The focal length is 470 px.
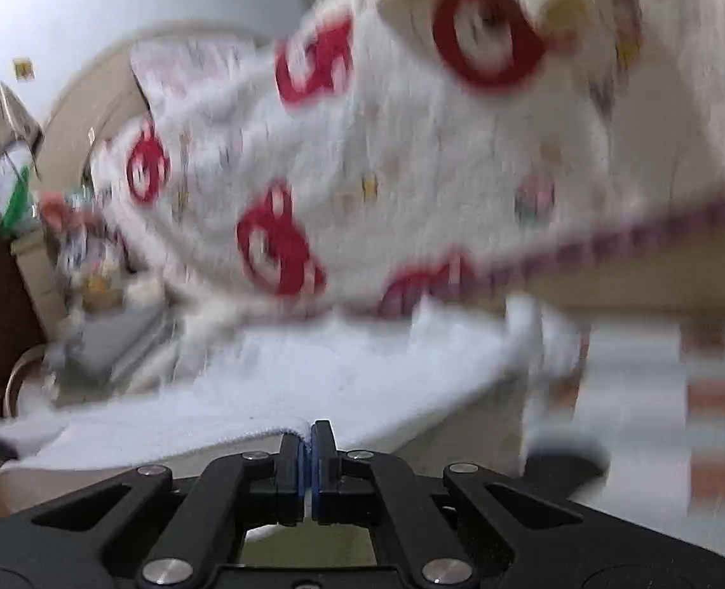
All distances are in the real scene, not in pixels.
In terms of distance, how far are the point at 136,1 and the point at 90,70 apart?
1.592 ft

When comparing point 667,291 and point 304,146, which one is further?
point 304,146

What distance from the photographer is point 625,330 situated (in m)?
0.593

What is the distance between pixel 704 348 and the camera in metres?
0.488

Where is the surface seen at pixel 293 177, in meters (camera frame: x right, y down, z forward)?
(-0.125, -0.219, 0.861)

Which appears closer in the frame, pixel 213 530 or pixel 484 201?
pixel 213 530

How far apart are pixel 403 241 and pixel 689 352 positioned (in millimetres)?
488

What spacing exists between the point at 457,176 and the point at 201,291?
70.3cm

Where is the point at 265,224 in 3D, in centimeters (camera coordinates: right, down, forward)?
(-19.5, -14.3, 94.1)

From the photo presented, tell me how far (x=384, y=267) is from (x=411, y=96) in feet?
0.984

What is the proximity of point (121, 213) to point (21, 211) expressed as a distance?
0.974 ft

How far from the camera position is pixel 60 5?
133.9cm

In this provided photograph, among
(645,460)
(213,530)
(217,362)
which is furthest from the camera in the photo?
(217,362)

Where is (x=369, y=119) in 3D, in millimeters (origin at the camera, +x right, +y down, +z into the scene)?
(16, -288, 742)

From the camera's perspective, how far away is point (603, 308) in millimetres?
652

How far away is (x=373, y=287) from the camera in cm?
86.4

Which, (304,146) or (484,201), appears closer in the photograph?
(484,201)

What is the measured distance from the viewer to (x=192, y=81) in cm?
164.0

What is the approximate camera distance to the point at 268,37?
218.7cm

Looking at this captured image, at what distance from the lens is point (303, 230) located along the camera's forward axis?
0.893 metres

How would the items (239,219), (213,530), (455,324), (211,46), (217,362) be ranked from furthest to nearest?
1. (211,46)
2. (239,219)
3. (217,362)
4. (455,324)
5. (213,530)

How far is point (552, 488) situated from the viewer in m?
0.378

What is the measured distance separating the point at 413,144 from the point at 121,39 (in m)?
1.575
